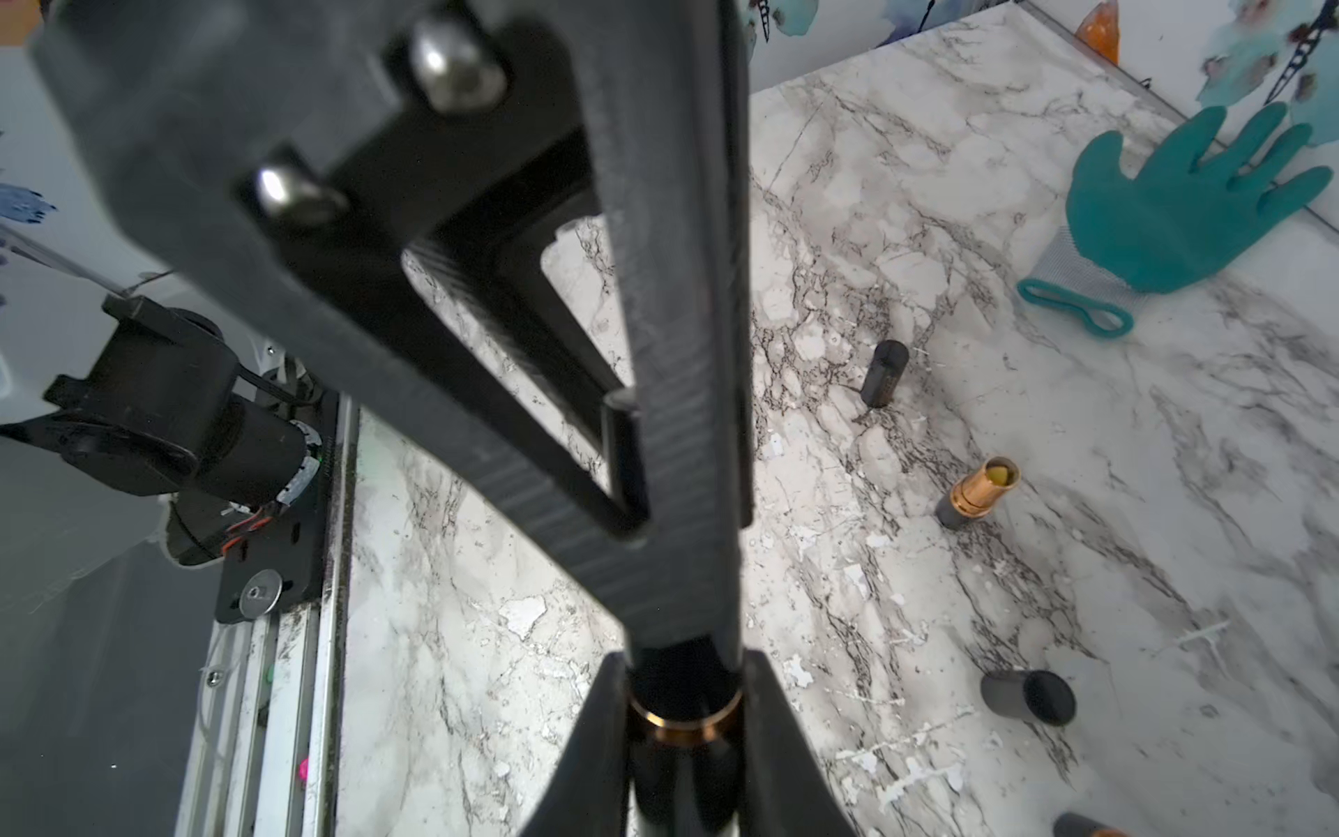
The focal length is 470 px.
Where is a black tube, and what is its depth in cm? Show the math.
Pixel: (1029, 695)
Edges: (980, 685), (1075, 702)
Span in the image = √((1075 - 980)² + (702 - 685)²) = 97 px
Real span ≈ 4.3 cm
Distance from the camera = focal length × real span / span in the image = 470 × 4.3 / 97 = 20.8 cm
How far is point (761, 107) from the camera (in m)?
0.47
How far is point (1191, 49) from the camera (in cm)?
38.3
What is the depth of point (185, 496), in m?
0.31
